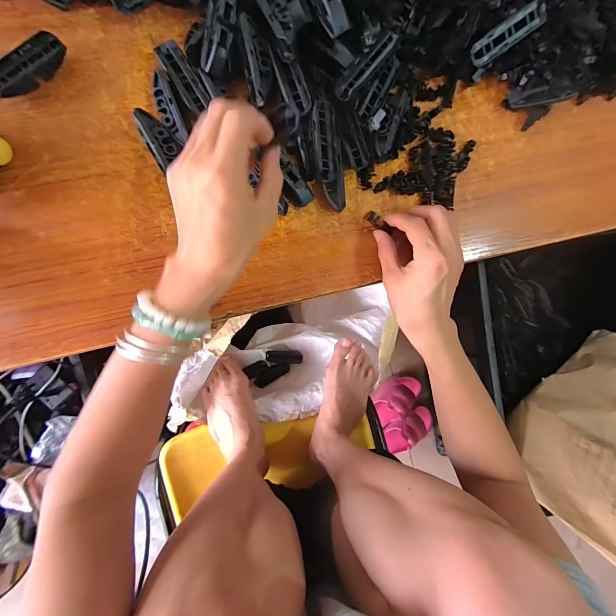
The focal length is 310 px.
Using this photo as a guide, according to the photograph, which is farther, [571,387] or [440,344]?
[571,387]

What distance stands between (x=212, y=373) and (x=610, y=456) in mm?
708

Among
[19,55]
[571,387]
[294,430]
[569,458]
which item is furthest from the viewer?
[571,387]

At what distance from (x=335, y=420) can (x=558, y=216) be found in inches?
14.91

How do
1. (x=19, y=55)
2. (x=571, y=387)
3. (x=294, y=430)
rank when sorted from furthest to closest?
(x=571, y=387) > (x=294, y=430) > (x=19, y=55)

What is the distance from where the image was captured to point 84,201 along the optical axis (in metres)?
0.29

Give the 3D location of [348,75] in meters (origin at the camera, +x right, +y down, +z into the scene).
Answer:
(0.037, -0.216, 0.285)

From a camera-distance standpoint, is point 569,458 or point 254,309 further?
point 569,458

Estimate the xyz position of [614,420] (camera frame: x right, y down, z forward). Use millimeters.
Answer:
(591, 218, 590)

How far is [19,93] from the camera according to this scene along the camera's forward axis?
0.27 m

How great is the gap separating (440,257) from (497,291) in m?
0.57

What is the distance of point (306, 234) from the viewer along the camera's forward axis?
1.017ft

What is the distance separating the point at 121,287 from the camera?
0.940ft

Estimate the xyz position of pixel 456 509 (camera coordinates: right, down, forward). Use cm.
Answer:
(10.2, 13.9, 21.0)

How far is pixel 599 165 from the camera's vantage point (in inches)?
13.84

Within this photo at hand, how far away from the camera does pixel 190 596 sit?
17.9cm

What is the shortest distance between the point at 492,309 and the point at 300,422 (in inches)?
21.05

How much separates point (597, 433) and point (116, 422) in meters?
0.80

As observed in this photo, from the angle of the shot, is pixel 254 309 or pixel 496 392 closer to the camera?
pixel 254 309

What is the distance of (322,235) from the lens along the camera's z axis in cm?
31.2

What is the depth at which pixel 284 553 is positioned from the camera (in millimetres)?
229

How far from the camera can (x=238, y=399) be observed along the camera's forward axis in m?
0.48
